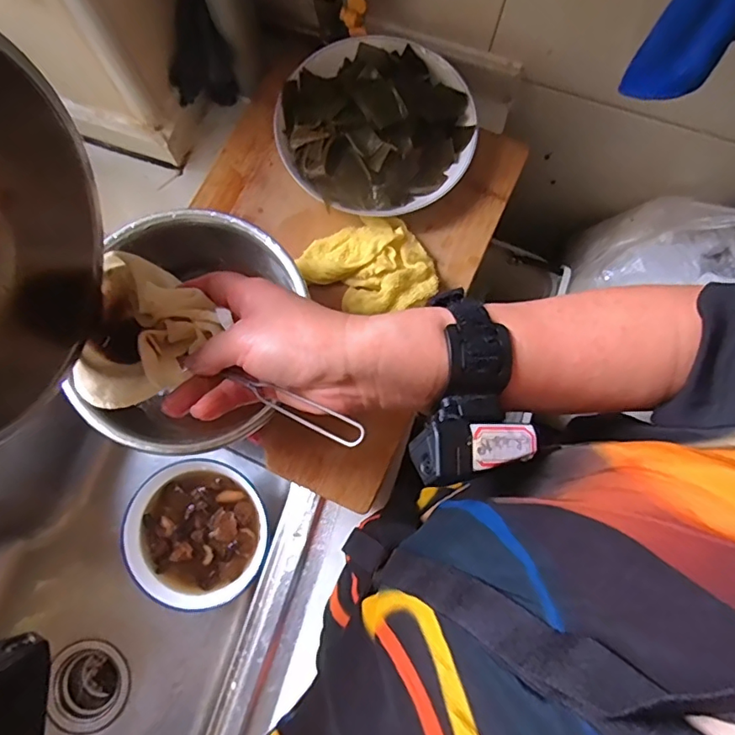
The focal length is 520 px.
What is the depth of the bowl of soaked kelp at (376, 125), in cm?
55.6
